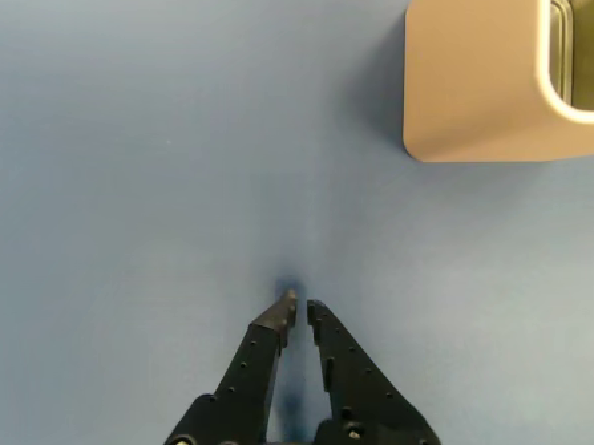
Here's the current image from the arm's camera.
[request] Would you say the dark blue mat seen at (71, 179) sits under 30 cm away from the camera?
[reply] yes
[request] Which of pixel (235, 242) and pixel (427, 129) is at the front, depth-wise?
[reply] pixel (427, 129)
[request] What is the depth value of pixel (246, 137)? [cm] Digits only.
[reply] 15
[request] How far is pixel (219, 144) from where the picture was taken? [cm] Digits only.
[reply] 15
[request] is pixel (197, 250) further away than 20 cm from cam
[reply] no
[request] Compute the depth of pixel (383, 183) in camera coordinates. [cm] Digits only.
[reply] 16
